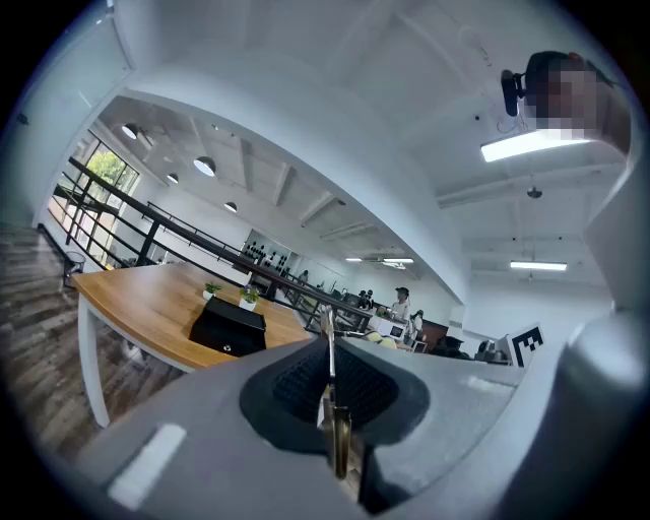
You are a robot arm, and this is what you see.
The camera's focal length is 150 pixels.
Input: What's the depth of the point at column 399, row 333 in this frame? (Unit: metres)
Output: Roughly 2.24 m.
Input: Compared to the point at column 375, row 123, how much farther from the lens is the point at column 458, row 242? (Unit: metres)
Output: Roughly 1.15 m.
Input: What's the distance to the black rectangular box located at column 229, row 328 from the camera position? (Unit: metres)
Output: Roughly 0.48 m.
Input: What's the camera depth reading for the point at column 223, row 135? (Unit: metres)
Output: Roughly 2.98 m.
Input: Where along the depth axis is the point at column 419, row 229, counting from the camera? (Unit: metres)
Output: Roughly 2.22 m.
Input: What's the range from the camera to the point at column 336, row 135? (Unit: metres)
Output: Roughly 1.62 m.
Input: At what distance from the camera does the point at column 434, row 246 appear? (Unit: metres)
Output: Roughly 2.40 m.
